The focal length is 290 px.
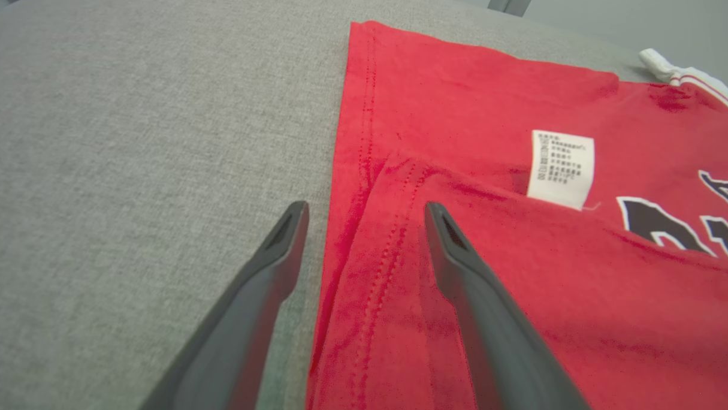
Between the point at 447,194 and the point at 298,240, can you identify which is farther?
the point at 447,194

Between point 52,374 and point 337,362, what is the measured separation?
0.292ft

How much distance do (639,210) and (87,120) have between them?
0.279 meters

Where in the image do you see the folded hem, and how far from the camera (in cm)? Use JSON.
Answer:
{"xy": [388, 252], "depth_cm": 11.4}

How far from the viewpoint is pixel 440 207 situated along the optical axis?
9.9cm

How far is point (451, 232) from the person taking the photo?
9.2cm

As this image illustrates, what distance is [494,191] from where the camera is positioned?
131 millimetres

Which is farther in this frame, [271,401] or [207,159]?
[207,159]

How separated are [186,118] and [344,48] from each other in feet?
0.371

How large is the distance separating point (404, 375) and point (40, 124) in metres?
0.195

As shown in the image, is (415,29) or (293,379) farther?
(415,29)

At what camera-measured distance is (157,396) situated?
0.167ft

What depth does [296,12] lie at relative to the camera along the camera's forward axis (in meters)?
0.217

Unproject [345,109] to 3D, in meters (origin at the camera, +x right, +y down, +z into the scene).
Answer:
(-0.010, -0.052, 0.155)

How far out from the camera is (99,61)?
0.157 metres

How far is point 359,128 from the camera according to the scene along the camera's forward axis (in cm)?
14.9

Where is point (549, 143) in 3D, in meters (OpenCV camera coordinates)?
(0.080, -0.027, 0.125)

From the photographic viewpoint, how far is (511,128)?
0.545ft
